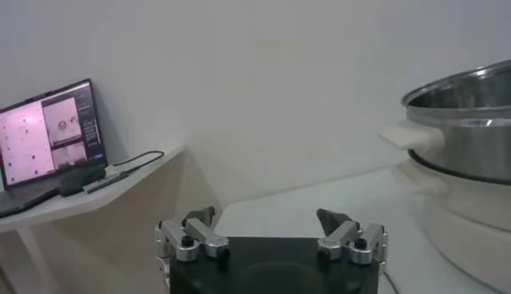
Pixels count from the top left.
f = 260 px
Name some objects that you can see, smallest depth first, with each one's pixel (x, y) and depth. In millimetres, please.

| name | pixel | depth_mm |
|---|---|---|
| silver metal steamer pot | [458, 125] | 266 |
| black laptop | [47, 136] | 789 |

